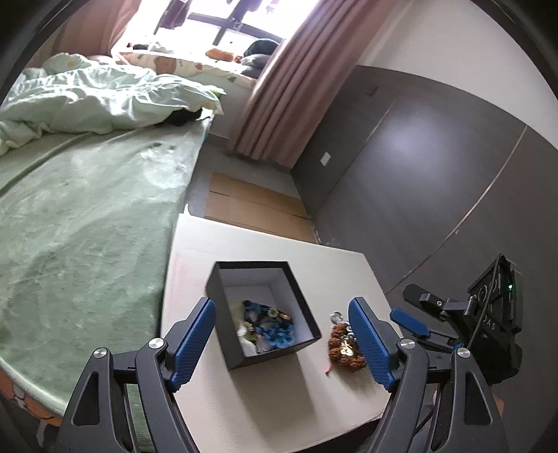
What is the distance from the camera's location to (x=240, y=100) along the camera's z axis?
135.0cm

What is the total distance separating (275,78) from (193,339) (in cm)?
159.9

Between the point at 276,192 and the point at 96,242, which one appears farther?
the point at 276,192

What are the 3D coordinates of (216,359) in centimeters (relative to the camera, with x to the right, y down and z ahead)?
(-7.1, 12.9, 20.5)

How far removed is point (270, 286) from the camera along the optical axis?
12.36 inches

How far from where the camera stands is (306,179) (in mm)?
1567

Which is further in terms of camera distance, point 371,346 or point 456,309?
point 456,309

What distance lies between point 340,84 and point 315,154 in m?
0.64

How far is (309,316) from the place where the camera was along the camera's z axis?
246mm

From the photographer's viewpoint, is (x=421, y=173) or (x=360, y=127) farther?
(x=360, y=127)

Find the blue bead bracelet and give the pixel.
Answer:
(270, 326)

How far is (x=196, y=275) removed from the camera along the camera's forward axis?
0.884 ft

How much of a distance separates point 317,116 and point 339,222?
93.3 centimetres

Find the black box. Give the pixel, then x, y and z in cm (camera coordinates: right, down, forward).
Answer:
(223,289), at (-5.8, 4.9, 21.2)

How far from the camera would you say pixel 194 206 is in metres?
1.00

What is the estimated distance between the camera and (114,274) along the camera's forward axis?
0.20 meters

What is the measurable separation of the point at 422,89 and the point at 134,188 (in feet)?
4.09

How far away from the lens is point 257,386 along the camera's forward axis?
0.20 meters

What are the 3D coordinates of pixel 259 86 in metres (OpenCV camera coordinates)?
(-0.147, -1.079, 1.200)
